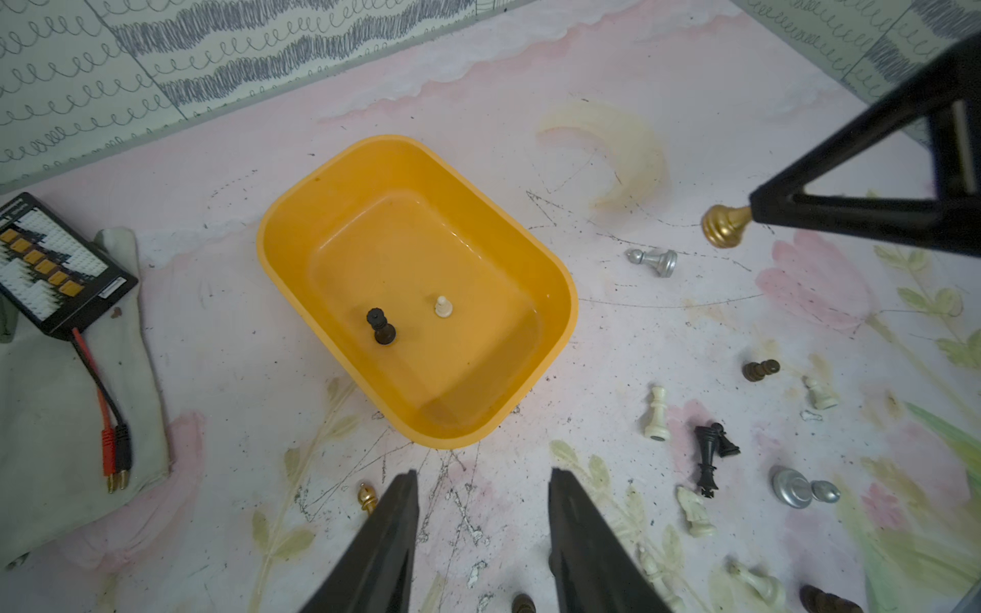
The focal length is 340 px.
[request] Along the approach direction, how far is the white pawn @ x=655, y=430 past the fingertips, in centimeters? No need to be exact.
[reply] Roughly 13 cm.
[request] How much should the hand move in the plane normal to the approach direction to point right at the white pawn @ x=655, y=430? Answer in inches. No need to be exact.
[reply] You'd move 5 in to the right and 5 in down.
